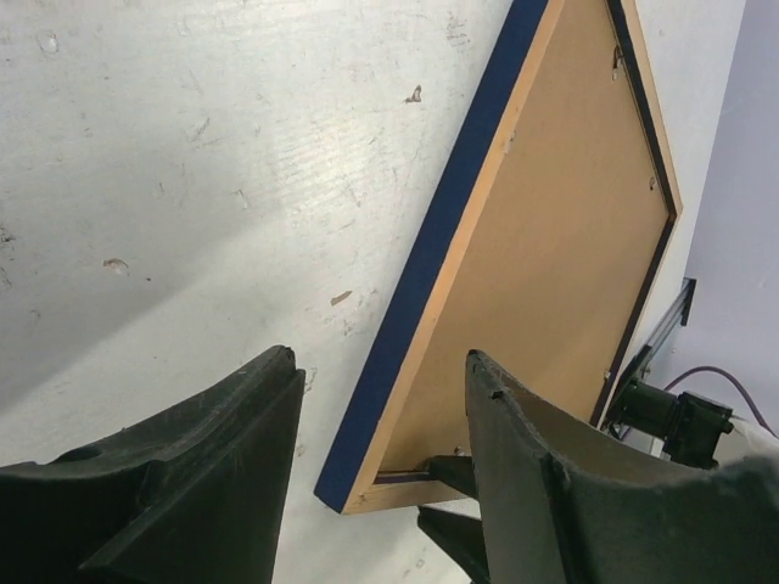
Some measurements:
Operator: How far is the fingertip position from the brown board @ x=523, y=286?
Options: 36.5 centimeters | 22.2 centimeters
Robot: 22.2 centimeters
